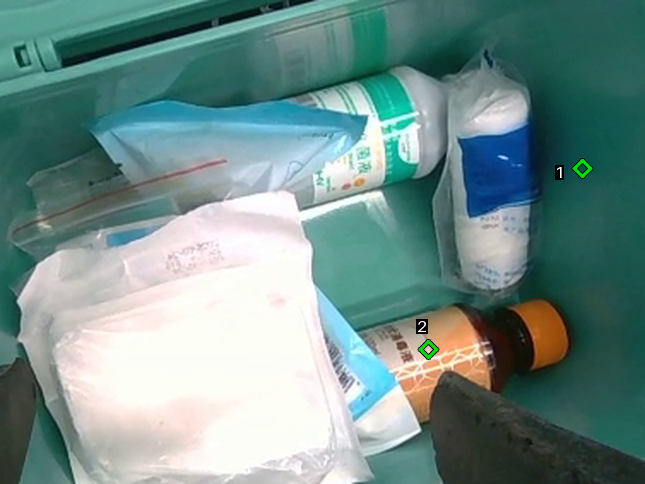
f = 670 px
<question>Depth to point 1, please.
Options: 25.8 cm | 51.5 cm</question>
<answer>25.8 cm</answer>
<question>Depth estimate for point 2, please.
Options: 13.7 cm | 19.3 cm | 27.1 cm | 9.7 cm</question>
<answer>27.1 cm</answer>
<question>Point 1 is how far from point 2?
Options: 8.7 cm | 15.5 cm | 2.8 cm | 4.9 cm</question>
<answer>8.7 cm</answer>
